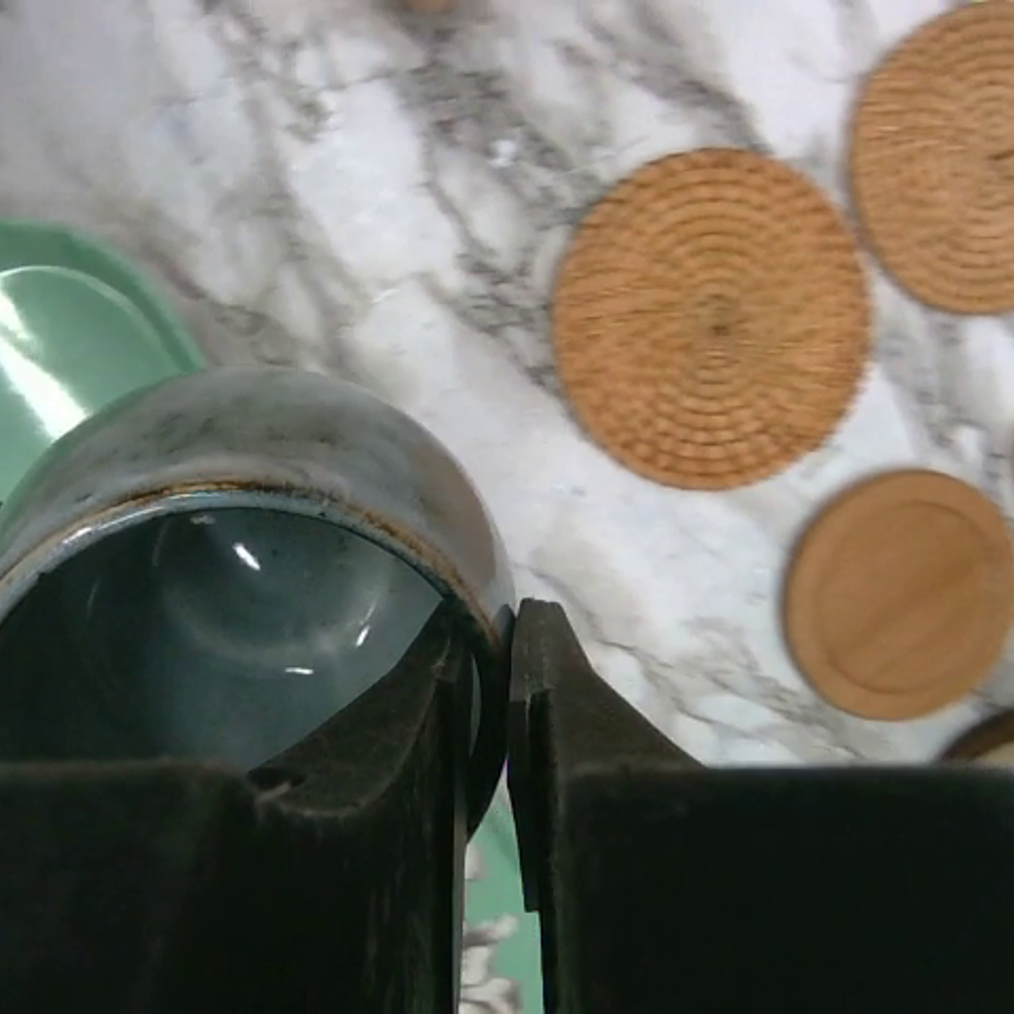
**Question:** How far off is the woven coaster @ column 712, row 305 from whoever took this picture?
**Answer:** About 26.6 centimetres from the camera.

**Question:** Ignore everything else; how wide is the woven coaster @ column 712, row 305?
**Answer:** Best guess: 10.5 centimetres.

